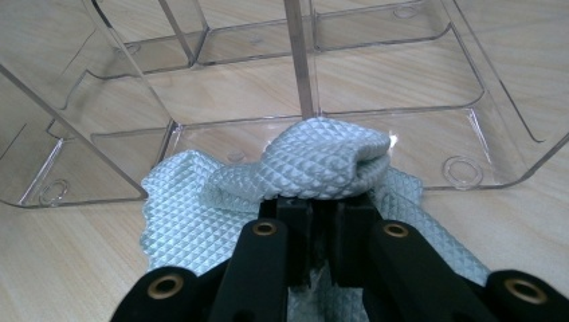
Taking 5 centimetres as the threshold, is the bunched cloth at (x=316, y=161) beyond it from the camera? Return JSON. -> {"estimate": true}
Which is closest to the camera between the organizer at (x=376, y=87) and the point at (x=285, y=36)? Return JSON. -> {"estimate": "organizer at (x=376, y=87)"}
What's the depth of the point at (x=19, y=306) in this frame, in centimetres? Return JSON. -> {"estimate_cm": 12.5}
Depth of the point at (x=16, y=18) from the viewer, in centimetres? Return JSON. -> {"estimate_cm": 30.8}
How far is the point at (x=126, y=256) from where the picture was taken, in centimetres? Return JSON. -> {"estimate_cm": 13.0}
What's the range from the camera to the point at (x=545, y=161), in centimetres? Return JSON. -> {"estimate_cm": 12.2}
